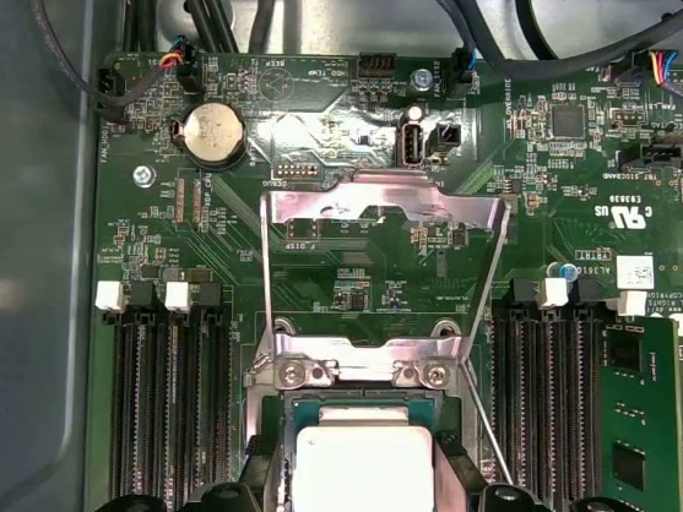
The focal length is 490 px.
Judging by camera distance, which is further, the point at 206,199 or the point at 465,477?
the point at 206,199

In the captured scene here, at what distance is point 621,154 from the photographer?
0.564 feet

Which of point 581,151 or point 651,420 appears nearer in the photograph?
point 651,420

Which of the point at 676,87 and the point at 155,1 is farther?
the point at 155,1

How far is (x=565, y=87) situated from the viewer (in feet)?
0.567

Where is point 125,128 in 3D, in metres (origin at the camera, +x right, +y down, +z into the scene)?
(-0.074, -0.044, 0.163)

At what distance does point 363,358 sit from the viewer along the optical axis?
0.510ft

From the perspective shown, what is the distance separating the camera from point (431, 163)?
0.167m

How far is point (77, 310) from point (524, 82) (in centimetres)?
16.9

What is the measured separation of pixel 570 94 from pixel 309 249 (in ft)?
0.352

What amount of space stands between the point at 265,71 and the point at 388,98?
0.043m

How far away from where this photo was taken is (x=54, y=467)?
0.141 metres

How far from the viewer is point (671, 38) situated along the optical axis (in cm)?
18.8

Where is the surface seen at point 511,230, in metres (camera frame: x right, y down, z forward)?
(0.058, -0.009, 0.168)

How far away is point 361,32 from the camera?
0.602 ft

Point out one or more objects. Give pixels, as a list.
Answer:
- cpu cover [385, 205]

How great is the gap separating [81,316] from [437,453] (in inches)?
4.70

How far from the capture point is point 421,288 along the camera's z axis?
0.165 metres
